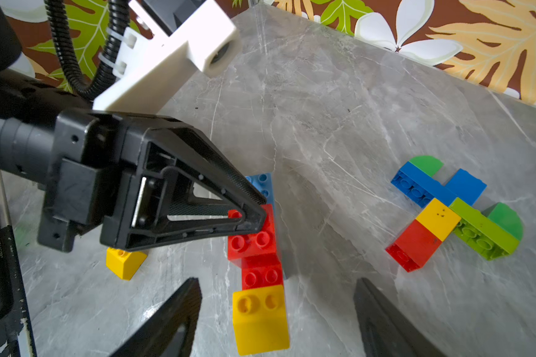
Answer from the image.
**Question:** In image terms, is the lego bricks at (257, 243) left of the end effector? Write 1 for yes and 0 for no.
**Answer:** 1

**Question:** Where is the ribbed black hose at (57, 27) left-right relative to the gripper fingers, and how far? Tell me briefly.
**Answer:** Roughly 141 mm to the left.

**Question:** What's the camera's distance to the ribbed black hose at (57, 27)? Tell me briefly.
**Answer:** About 133 mm from the camera.

**Question:** Tell me how far into the scene the lego bricks at (257, 243) sits, measured from the camera. Tell me briefly.
**Answer:** Depth: 131 mm.

**Question:** tell me up or down in the wrist image to point at the ribbed black hose at (57, 27)
Tell me briefly.
**Answer:** Nudge it up.

